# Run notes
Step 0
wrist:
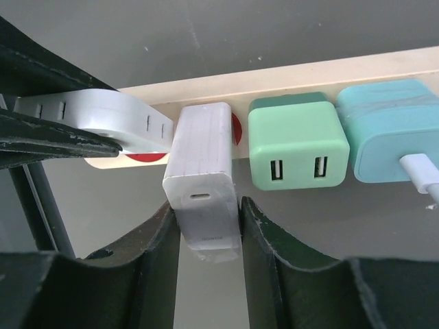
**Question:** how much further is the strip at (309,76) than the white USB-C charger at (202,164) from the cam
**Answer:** Approximately 2.7 cm

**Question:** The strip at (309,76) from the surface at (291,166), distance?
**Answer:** Approximately 5.6 cm

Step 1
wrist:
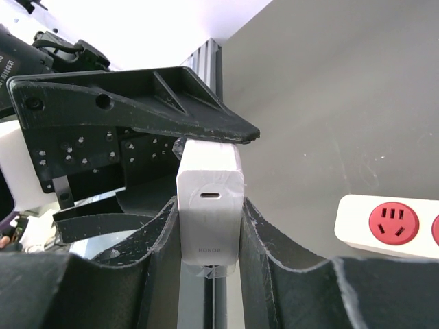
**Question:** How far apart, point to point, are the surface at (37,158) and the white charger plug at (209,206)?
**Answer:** Approximately 11.0 cm

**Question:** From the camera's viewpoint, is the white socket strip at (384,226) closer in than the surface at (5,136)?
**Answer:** No

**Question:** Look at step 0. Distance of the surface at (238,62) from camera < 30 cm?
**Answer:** Yes

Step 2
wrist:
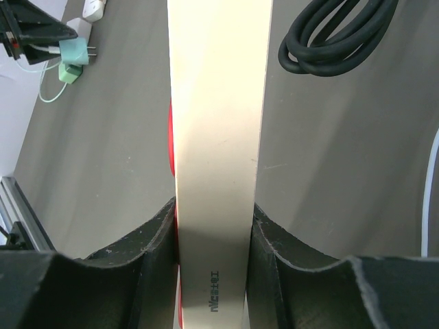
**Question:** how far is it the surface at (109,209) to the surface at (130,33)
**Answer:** Approximately 27.9 cm

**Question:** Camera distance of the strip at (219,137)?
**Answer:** Approximately 8.5 cm

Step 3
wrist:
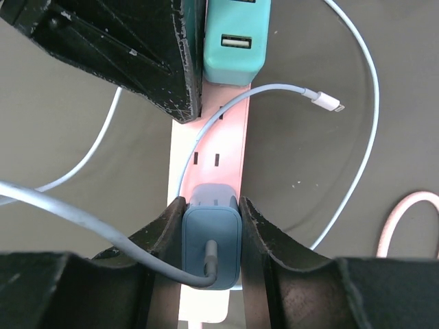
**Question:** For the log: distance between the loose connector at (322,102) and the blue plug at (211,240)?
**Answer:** Approximately 12.3 cm

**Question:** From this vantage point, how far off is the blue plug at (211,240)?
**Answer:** Approximately 12.5 cm

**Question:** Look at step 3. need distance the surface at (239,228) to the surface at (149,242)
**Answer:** Approximately 3.3 cm

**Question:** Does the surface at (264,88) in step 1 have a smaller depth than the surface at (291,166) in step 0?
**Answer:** No

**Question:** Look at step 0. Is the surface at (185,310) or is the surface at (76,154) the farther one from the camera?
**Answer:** The surface at (185,310)

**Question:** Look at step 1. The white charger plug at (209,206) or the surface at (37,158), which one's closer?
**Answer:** The white charger plug at (209,206)

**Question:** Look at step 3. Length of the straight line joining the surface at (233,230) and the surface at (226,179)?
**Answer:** Approximately 7.3 cm

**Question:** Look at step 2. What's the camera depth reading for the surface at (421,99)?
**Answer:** Approximately 18.2 cm

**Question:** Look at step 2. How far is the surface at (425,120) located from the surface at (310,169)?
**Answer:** Approximately 8.3 cm

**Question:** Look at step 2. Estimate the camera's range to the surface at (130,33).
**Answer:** Approximately 42.8 cm

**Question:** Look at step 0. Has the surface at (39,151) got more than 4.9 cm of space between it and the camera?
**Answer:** Yes

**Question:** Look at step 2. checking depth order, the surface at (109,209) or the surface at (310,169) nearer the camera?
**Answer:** The surface at (310,169)

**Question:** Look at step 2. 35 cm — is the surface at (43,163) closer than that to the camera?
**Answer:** No

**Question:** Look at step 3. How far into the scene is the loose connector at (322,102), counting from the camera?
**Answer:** Approximately 18.3 cm

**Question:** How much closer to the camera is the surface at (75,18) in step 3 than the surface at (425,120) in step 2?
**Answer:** 8.7 cm

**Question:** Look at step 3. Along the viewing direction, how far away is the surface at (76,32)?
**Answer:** Approximately 9.8 cm

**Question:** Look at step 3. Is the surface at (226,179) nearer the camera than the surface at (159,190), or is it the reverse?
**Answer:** The surface at (226,179)

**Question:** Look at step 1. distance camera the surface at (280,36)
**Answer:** Approximately 49.7 cm

